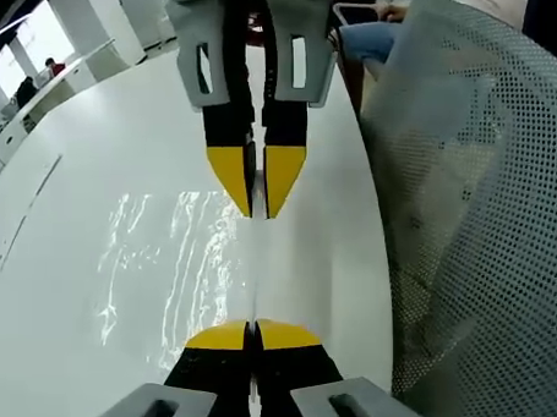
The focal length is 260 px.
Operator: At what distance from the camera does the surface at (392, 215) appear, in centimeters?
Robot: Depth: 21.4 centimeters.
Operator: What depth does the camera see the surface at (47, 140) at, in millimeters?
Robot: It's roughly 541 millimeters from the lens.
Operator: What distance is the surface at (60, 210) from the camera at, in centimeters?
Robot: Roughly 29.9 centimeters.
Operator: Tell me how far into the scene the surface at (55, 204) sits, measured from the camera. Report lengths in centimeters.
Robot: 31.4 centimeters.
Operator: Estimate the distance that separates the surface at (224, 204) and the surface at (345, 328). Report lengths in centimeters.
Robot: Around 15.5 centimeters.
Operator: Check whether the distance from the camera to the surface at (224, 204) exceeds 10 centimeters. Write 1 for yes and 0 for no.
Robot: 1
